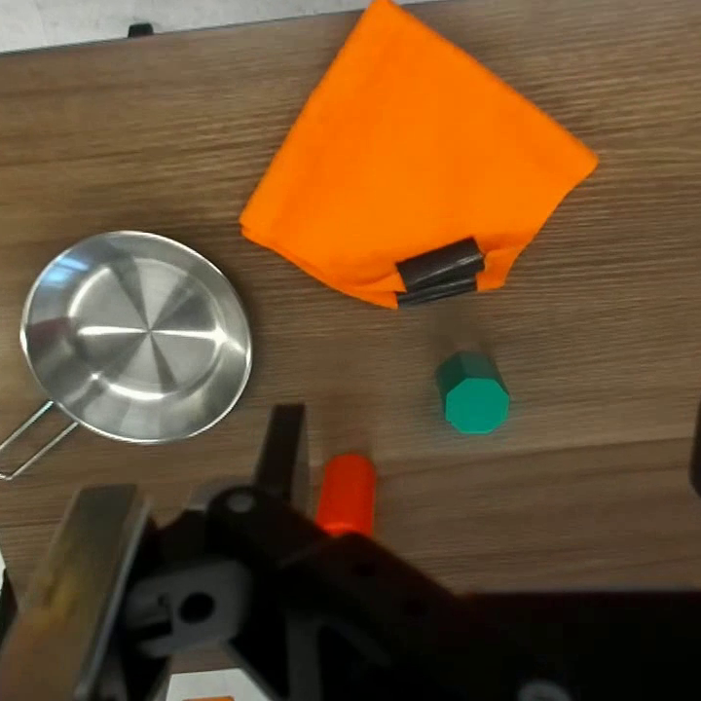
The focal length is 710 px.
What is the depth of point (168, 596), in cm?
11.1
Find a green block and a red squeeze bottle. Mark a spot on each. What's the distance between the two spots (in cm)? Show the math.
Green block: at (468, 383), depth ~ 43.4 cm
Red squeeze bottle: at (348, 495), depth ~ 43.5 cm
Gap in the image plane ~ 10.0 cm
Depth gap = 43.5 - 43.4 = 0.1 cm
Total distance = sqrt(gap in the image plane**2 + depth gap**2) = sqrt(10.0**2 + 0.1**2) = 10.0 cm
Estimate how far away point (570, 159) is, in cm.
40.7
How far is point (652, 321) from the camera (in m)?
0.461
